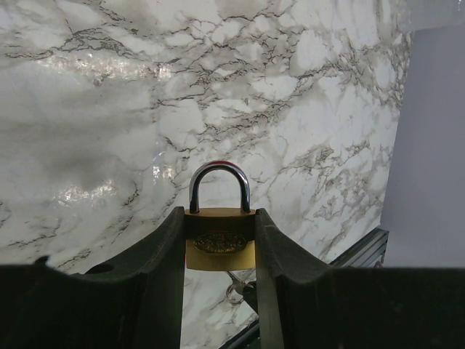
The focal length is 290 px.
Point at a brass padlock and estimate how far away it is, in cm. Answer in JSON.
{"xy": [220, 233], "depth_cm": 14.2}
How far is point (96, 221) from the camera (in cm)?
19.2
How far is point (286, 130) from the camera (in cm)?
32.6
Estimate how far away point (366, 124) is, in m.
0.491
